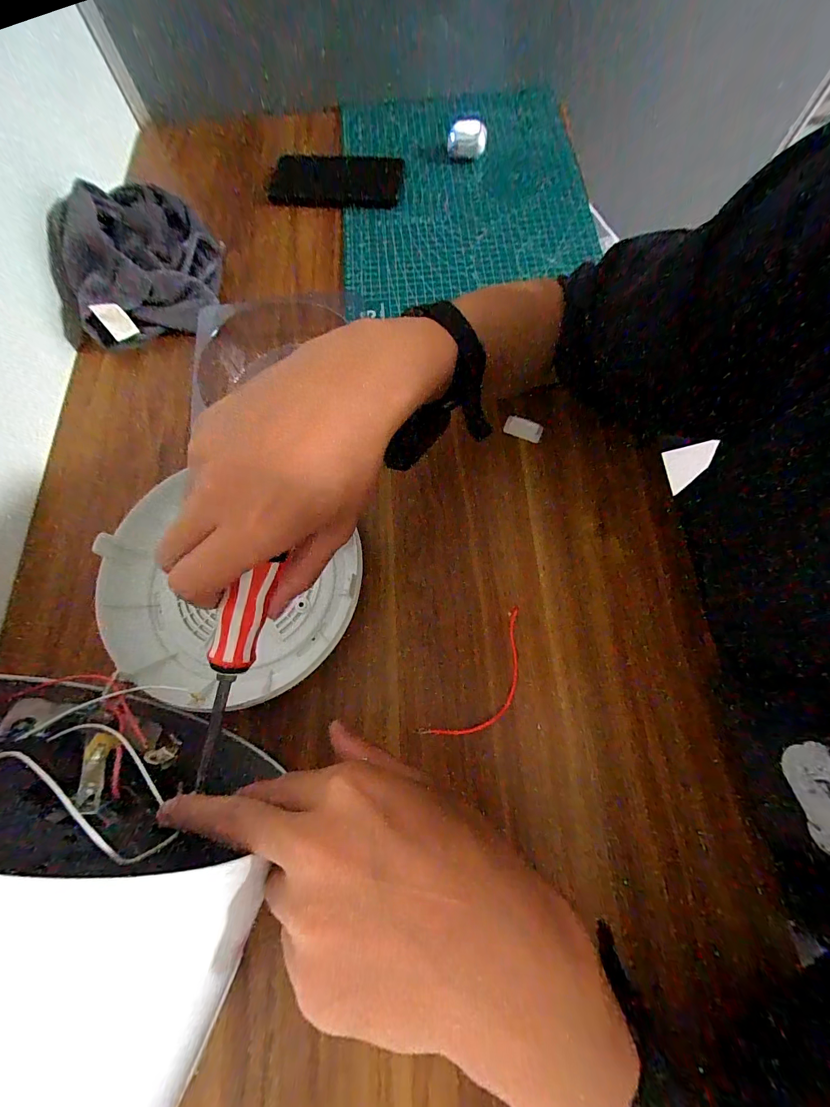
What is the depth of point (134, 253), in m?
0.384
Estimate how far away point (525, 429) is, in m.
0.365
